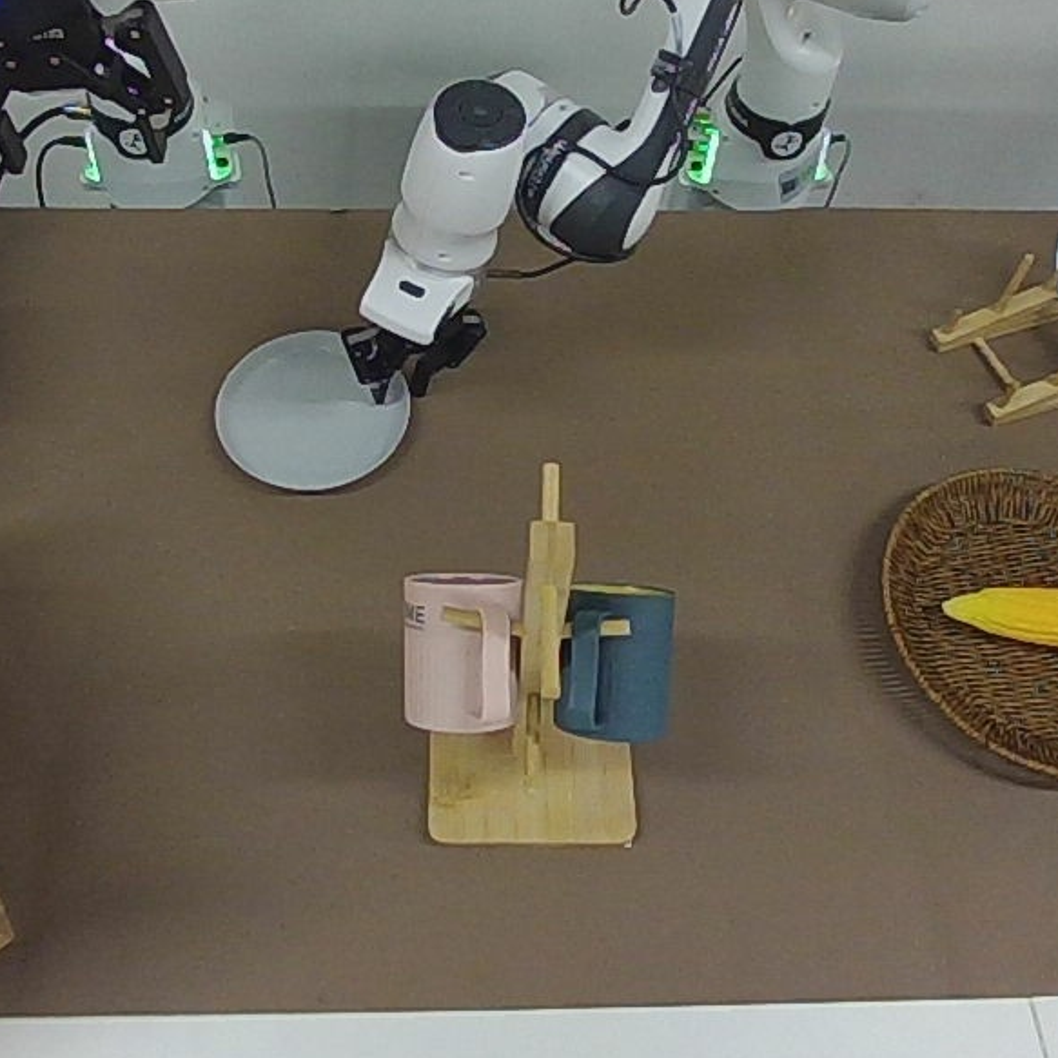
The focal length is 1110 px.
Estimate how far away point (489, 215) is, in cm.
85.7
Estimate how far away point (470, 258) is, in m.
0.896
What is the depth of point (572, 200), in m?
0.877
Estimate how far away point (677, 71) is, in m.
0.850
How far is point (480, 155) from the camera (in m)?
0.814
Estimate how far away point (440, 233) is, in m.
0.869
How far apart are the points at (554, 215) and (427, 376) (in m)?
0.253
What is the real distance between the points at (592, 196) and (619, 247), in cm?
5.4
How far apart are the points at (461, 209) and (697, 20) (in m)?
0.228
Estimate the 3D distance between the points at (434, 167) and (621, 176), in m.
0.150
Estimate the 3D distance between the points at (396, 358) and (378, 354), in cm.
3.6
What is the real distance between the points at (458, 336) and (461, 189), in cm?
25.1
